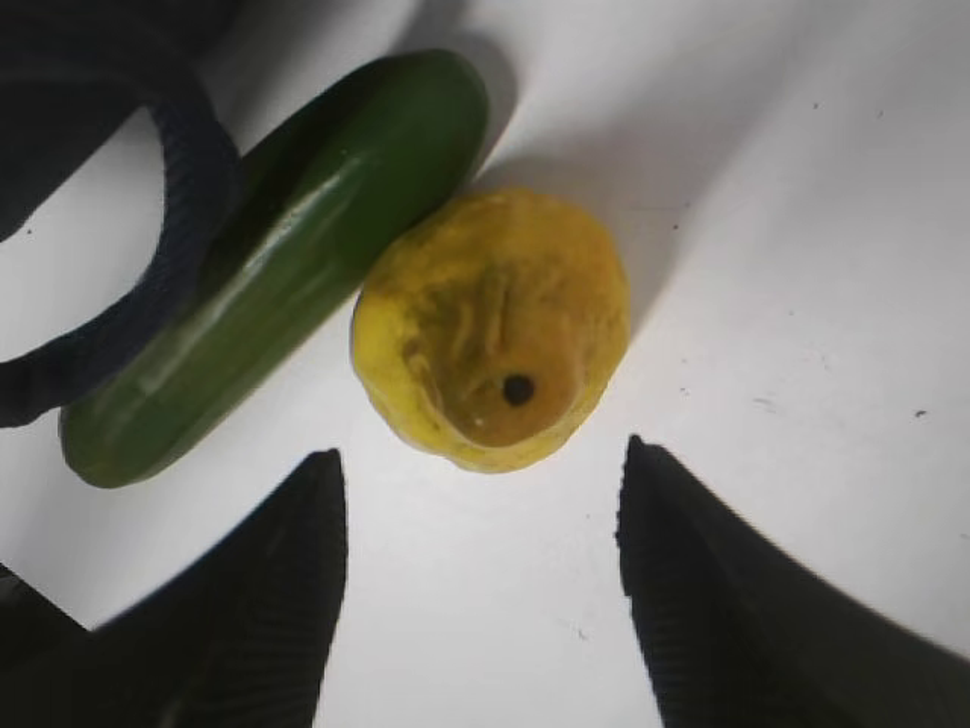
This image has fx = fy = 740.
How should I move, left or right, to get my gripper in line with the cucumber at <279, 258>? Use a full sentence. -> Aligning the TCP with the cucumber at <279, 258> requires a shift to the left.
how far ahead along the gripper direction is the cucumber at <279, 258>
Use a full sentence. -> Counting only the direction the gripper points, the cucumber at <279, 258> is ahead of the jaw tips by 8.5 cm.
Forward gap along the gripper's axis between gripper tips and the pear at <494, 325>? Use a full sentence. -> For the fingertips to be even with the pear at <494, 325>, the arm must advance 4.5 cm.
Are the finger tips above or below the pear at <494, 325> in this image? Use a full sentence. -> In the image, the finger tips are below the pear at <494, 325>.
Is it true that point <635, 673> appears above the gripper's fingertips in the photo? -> No.
